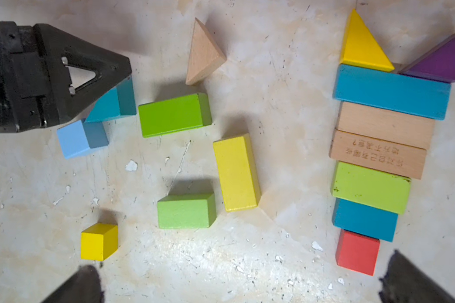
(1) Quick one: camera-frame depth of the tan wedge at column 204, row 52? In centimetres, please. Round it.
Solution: 27 cm
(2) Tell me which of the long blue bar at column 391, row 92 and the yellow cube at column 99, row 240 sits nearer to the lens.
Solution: the long blue bar
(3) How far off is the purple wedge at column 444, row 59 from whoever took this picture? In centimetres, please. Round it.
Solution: 23 cm
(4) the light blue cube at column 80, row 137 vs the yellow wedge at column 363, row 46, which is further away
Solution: the light blue cube
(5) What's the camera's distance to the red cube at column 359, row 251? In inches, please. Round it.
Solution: 10 in
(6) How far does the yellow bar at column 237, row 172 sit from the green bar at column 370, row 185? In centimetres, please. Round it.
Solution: 12 cm
